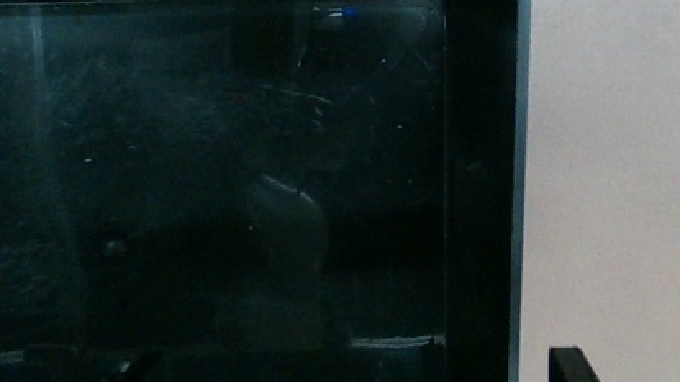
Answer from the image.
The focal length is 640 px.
Operator: L/R offset to the box at pixel (197, 205) from the tips? [cm]
Robot: Close to 8.1cm left.
Operator: Teleop check — nudging the hand 20cm forward, would it still be short of the box at pixel (197, 205)? Yes or no?
Robot: No.
